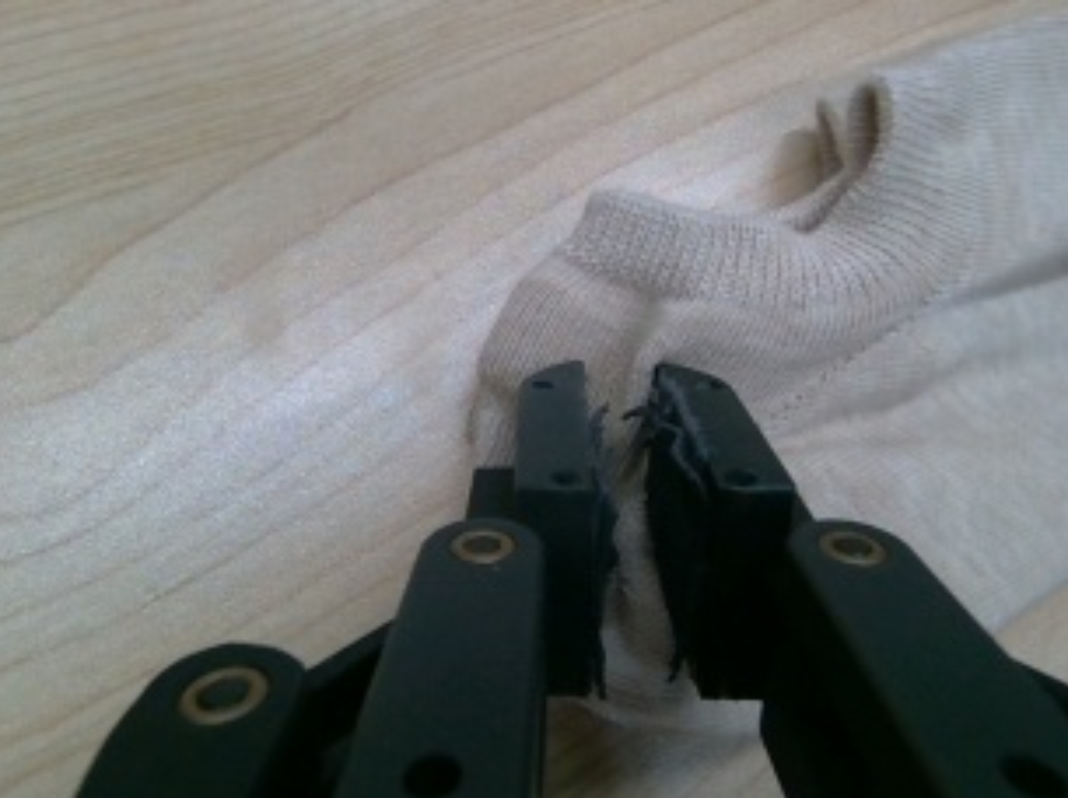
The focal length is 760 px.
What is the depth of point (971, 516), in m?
0.10
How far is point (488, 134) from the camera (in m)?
0.12
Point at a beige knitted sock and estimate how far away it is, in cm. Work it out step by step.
Position in the image: (989, 327)
Edge pixels: (825, 105), (1038, 593)
Span in the image = √((1038 - 825)² + (593 - 105)²) = 532 px
Actual span ≈ 8.4 cm
Depth = focal length × actual span / span in the image = 760 × 8.4 / 532 = 12.0 cm
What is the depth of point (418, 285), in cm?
11.5
